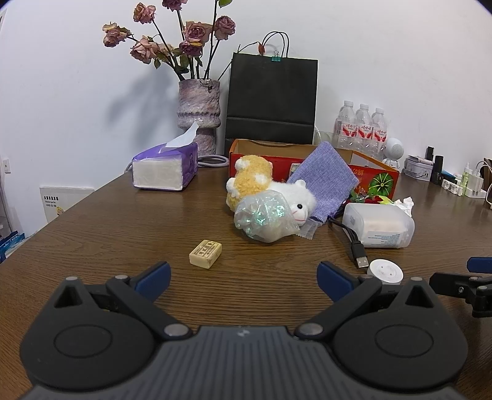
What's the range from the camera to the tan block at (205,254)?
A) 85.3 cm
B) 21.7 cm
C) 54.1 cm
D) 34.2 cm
B)
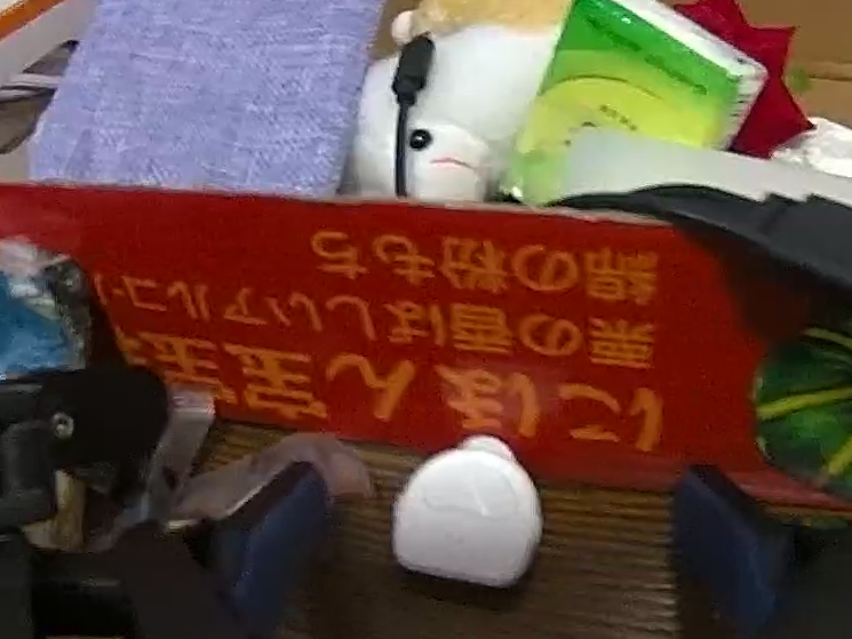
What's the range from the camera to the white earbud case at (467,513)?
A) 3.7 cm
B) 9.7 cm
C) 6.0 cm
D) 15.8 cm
D)
